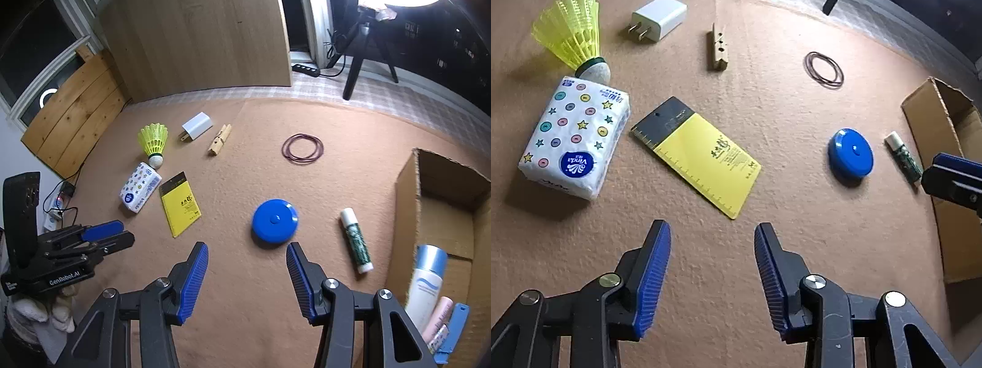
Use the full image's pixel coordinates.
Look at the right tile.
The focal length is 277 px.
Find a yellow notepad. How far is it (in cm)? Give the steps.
Position in the image: (707, 159)
Endpoints: (651, 113), (748, 194)
Size in the image = √((748 − 651)² + (194 − 113)²) = 126 px
True size ≈ 9.7 cm
Distance = focal length × true size ÷ size in the image = 277 × 9.7 ÷ 126 = 21.3 cm
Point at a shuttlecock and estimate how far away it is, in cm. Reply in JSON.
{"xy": [574, 34], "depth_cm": 18.0}
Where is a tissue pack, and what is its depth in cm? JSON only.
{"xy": [574, 137], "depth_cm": 15.6}
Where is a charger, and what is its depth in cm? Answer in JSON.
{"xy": [657, 20], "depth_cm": 22.8}
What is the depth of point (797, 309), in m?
0.069
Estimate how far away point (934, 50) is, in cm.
52.0
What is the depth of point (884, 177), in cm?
24.9
